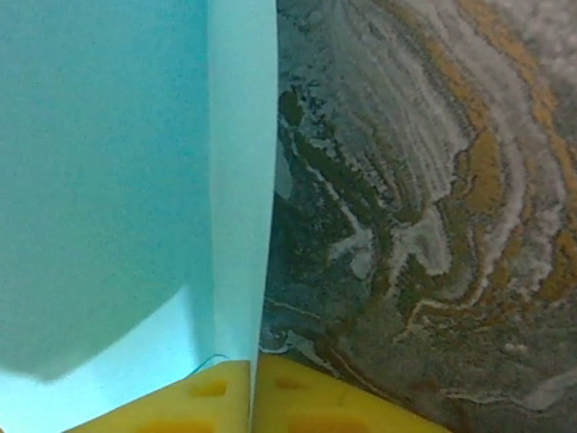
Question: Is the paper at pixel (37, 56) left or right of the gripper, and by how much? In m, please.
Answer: Looks like 0.040 meters to the left.

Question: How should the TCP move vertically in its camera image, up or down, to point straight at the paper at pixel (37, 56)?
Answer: Shift up, then it points at the paper at pixel (37, 56).

